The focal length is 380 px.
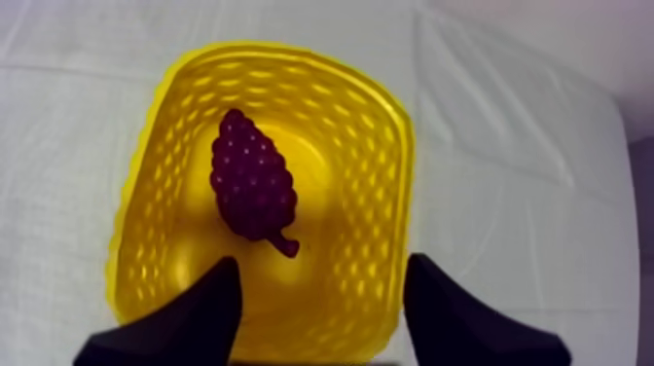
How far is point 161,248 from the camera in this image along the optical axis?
24.6 centimetres

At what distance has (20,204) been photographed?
25.5cm

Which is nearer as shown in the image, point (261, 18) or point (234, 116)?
point (234, 116)

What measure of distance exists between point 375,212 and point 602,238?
406 millimetres

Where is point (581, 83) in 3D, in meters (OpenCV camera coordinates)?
(0.408, -0.169, 0.522)

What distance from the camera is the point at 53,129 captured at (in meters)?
0.28

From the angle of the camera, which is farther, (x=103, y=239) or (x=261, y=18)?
(x=261, y=18)

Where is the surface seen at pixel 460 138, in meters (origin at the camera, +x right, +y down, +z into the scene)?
(0.139, -0.051, 0.409)

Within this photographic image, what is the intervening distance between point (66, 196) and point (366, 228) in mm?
263

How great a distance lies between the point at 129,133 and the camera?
303mm

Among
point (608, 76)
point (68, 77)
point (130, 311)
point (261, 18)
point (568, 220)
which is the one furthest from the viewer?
point (608, 76)

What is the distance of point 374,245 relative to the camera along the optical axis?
0.28 meters

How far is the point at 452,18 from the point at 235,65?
332mm

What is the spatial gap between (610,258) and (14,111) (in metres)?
0.78

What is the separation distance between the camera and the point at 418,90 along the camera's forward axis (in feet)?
1.33

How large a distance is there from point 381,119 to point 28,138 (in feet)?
1.07

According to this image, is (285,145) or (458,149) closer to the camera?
(285,145)

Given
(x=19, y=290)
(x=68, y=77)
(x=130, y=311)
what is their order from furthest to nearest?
(x=68, y=77) > (x=19, y=290) > (x=130, y=311)

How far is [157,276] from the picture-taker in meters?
0.23

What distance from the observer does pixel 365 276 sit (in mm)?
273

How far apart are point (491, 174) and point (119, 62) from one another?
0.42 m

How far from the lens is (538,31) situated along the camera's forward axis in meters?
0.46

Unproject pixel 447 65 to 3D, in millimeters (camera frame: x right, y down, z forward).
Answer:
(133, -143, 428)
